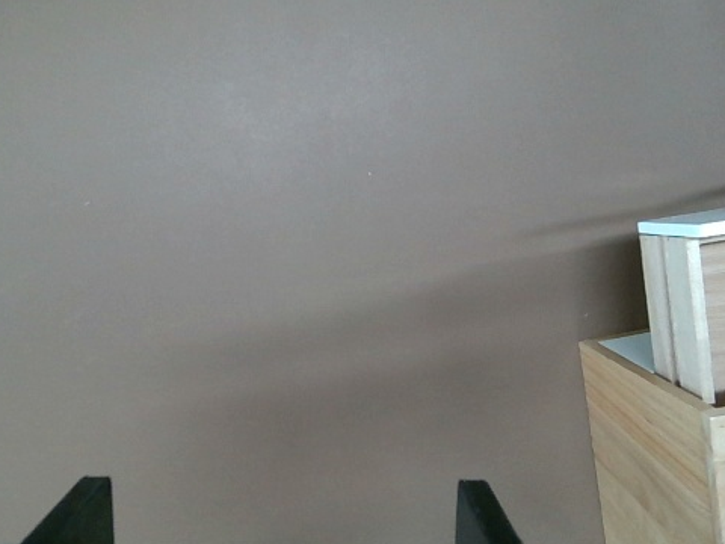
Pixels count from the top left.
**Which way is the box at pixel [722, 268] from the hand, and how far along each of the hand's axes?**
Right by 29.9 centimetres, up by 4.2 centimetres, forward by 26.1 centimetres.

